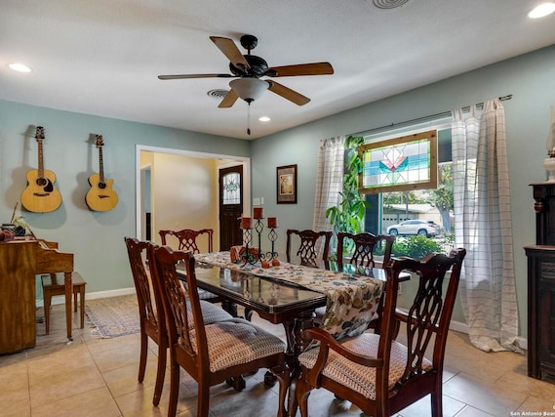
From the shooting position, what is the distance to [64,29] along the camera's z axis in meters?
2.40

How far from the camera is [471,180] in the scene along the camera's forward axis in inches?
119

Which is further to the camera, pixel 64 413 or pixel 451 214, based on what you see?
pixel 451 214

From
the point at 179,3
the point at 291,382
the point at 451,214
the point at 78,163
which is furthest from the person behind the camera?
the point at 78,163

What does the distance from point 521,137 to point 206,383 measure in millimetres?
3012

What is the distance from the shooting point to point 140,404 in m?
2.02

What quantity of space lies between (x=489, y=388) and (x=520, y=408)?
9.2 inches

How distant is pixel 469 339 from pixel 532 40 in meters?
2.49

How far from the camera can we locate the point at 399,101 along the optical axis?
3.69 meters

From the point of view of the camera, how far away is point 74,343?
2967 millimetres

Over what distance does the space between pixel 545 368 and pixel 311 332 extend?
1.89 meters

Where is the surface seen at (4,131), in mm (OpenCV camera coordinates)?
(-3121, -881, 3905)

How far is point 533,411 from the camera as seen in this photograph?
1.93 m

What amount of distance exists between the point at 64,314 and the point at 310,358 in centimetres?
332

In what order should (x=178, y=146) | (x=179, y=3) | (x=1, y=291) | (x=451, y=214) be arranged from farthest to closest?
(x=178, y=146)
(x=451, y=214)
(x=1, y=291)
(x=179, y=3)

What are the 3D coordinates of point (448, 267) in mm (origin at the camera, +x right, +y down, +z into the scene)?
(703, 241, 1382)

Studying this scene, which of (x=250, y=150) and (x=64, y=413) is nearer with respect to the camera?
(x=64, y=413)

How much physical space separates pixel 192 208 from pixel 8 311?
431cm

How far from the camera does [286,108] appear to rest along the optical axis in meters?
4.18

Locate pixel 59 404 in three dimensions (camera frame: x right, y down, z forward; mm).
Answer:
(-1304, 1177, 2045)

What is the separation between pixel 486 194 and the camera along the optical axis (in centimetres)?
293

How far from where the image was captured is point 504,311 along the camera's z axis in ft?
9.21
